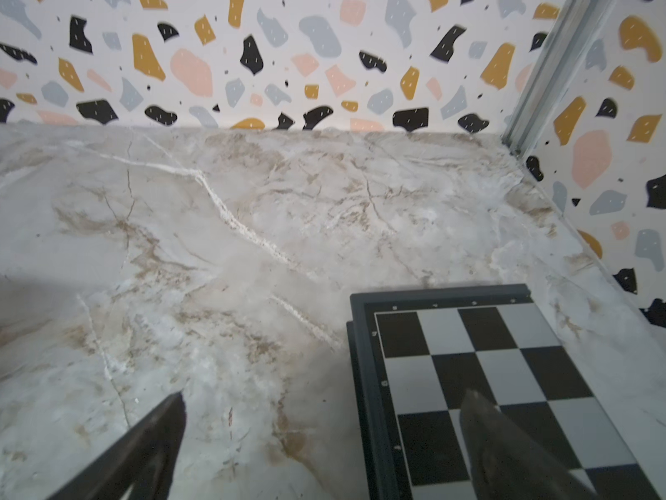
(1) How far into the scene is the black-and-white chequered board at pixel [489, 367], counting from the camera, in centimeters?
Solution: Its depth is about 16.1 centimeters.
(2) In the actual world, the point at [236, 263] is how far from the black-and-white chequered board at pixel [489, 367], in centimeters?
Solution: My estimate is 20.2 centimeters.
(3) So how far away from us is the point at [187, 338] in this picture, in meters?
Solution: Looks like 0.202 meters.
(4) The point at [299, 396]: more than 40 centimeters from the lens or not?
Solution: no
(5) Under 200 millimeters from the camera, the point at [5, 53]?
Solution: no
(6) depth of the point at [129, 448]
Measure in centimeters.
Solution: About 6.8 centimeters from the camera.
